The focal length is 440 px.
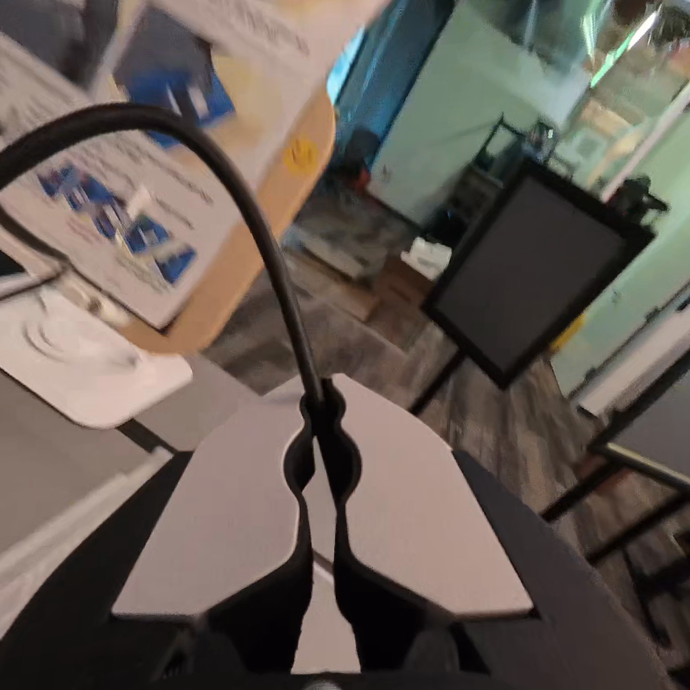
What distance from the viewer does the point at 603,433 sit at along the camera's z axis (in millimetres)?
612

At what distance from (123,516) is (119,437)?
0.377m

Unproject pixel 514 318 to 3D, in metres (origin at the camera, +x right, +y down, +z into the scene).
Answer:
(0.290, -0.035, 0.776)

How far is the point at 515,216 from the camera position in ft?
2.559

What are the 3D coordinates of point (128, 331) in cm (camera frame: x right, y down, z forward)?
(-16.8, -0.6, 33.6)

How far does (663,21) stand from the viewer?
12.278ft

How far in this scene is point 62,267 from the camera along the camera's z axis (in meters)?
0.330

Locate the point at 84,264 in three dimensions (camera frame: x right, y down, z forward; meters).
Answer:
(-0.196, -0.056, 0.332)

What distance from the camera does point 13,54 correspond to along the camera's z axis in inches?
13.76

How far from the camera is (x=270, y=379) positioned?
74.26 inches

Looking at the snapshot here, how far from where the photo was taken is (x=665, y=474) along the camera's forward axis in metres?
0.647

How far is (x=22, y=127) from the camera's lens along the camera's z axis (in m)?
0.347

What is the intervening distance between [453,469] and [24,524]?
349mm

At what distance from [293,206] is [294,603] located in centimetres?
29.4

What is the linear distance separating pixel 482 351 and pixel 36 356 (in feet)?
2.231

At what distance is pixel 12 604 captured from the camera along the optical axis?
0.668 feet
